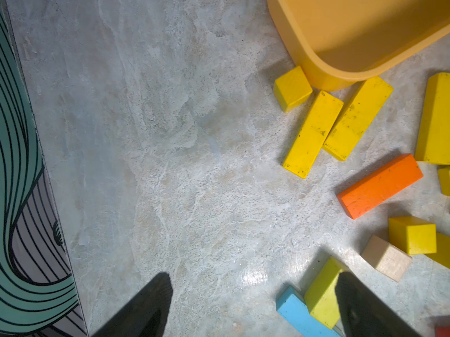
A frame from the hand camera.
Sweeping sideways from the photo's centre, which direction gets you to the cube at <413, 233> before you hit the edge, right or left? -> right
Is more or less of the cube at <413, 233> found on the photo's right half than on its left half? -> more
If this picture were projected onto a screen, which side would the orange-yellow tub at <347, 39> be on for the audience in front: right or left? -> right
